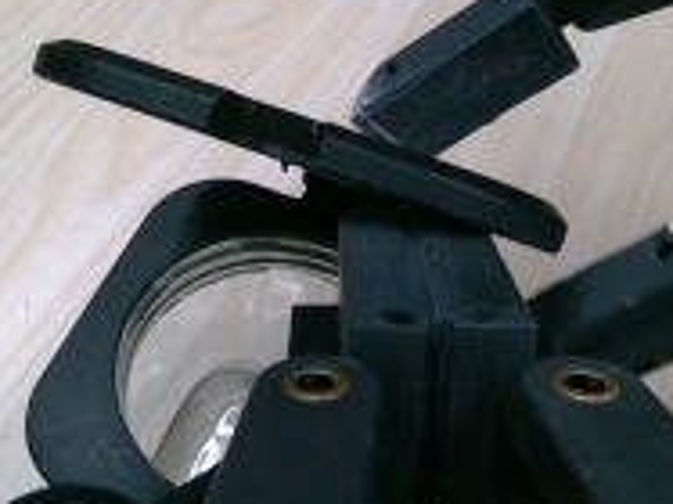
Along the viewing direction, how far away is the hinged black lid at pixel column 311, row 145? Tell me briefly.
Looks like 107 mm.
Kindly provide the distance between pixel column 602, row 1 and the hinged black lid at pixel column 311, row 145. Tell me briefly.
Straight line: 70 mm.
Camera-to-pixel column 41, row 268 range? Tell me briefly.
Roughly 249 mm from the viewpoint.
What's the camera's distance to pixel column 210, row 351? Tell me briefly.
Estimated at 164 mm.
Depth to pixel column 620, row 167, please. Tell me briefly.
Approximately 295 mm.
